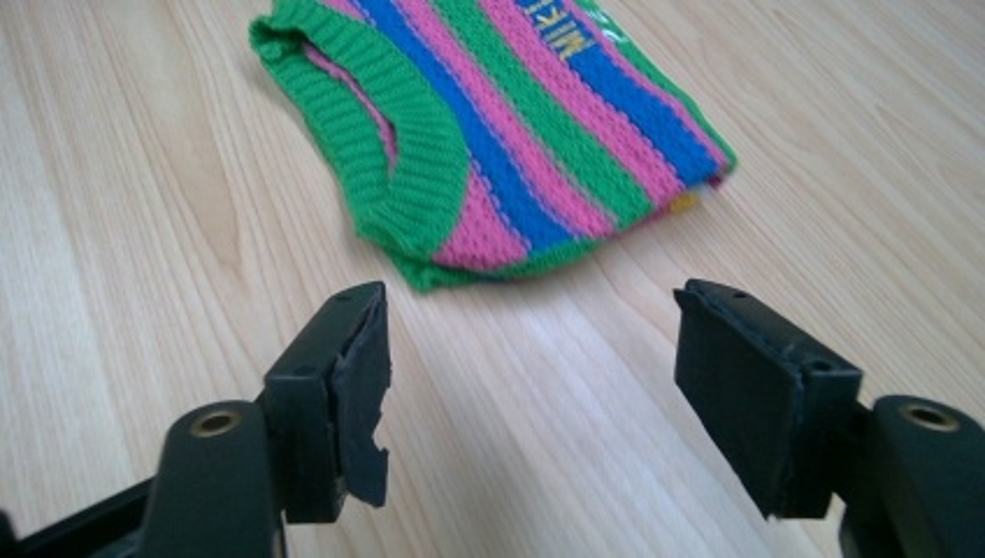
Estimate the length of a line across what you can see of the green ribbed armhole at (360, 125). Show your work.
True size ≈ 4.6 cm
Endpoints: (321, 148), (428, 87)
Apparent size = sqrt((428 - 321)^2 + (148 - 87)^2) = 123 px
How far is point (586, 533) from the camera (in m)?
0.137
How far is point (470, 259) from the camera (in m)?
0.162
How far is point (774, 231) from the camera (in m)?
0.198
